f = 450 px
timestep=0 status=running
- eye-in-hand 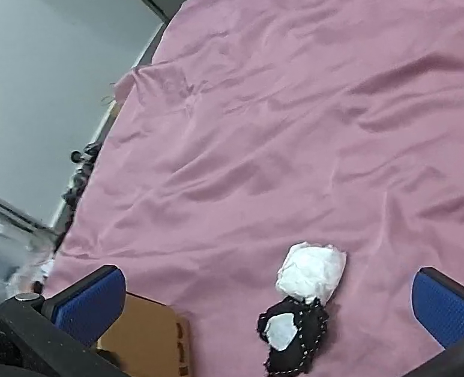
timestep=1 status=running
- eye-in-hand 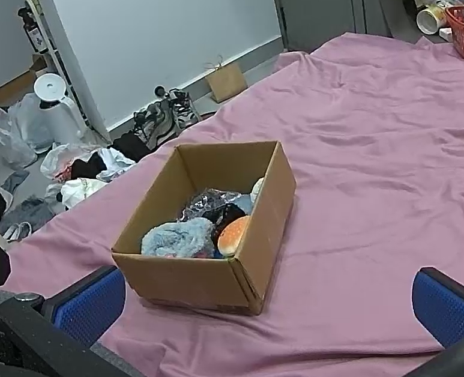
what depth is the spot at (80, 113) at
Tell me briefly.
1678 millimetres or so.

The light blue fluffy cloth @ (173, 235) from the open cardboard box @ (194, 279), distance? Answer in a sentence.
My estimate is 74 millimetres.

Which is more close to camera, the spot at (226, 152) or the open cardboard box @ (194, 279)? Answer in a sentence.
The open cardboard box @ (194, 279) is closest.

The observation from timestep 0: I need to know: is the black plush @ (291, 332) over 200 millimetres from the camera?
Yes

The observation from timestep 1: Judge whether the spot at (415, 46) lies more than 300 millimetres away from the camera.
Yes

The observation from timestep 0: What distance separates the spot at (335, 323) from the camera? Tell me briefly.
Roughly 278 millimetres from the viewpoint.

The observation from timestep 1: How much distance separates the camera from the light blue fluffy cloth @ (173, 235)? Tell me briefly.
Depth: 506 millimetres.

